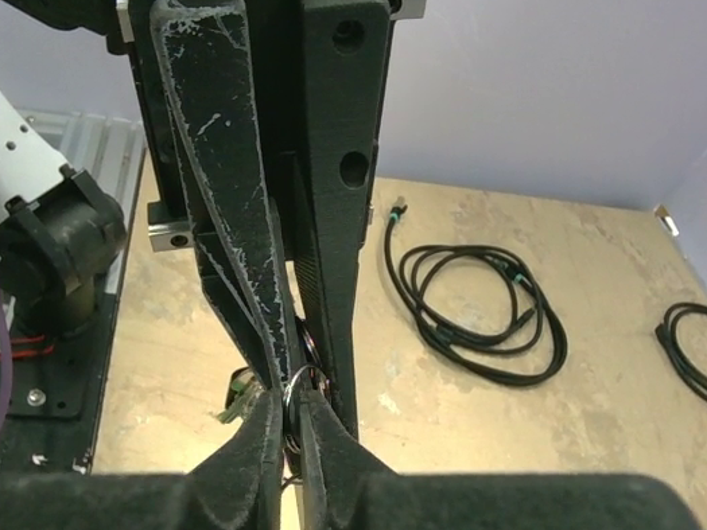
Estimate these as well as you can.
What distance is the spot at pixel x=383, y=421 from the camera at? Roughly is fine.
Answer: Roughly 52cm.
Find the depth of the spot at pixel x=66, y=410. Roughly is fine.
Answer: It's 44cm away.
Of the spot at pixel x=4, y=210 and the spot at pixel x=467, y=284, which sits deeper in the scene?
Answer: It would be the spot at pixel x=467, y=284.
